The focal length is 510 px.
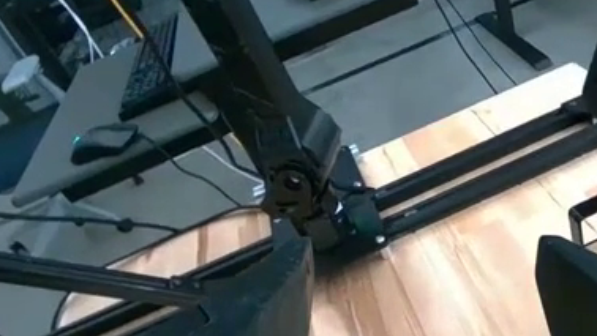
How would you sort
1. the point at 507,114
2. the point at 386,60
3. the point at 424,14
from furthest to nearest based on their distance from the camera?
the point at 424,14
the point at 386,60
the point at 507,114

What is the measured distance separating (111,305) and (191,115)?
35.8 cm

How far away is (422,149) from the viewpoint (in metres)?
0.66

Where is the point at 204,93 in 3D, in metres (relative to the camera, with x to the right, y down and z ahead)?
(-0.150, -0.123, 0.889)

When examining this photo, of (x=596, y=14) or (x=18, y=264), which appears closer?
(x=18, y=264)

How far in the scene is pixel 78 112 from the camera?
108.7 centimetres

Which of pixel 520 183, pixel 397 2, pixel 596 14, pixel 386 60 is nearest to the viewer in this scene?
pixel 520 183

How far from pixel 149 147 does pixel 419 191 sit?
1.535ft

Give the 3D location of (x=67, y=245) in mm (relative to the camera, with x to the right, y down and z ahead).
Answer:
(-1011, 346, 2485)

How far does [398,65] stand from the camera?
2.74m

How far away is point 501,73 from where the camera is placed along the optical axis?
228.0cm

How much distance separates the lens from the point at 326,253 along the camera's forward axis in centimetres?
56.0

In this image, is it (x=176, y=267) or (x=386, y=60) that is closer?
(x=176, y=267)

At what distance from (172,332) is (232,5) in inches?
14.94

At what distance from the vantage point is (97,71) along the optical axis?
49.80 inches

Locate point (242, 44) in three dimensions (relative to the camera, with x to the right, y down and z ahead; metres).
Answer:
(-0.043, -0.100, 0.431)

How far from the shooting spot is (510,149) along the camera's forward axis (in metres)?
0.58

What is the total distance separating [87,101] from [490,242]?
2.940 ft

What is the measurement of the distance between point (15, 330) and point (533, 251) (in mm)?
593

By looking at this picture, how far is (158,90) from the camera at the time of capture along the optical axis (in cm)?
95.5

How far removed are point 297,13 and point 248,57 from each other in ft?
1.49

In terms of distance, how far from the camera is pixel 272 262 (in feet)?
0.30

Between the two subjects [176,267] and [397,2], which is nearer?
[176,267]
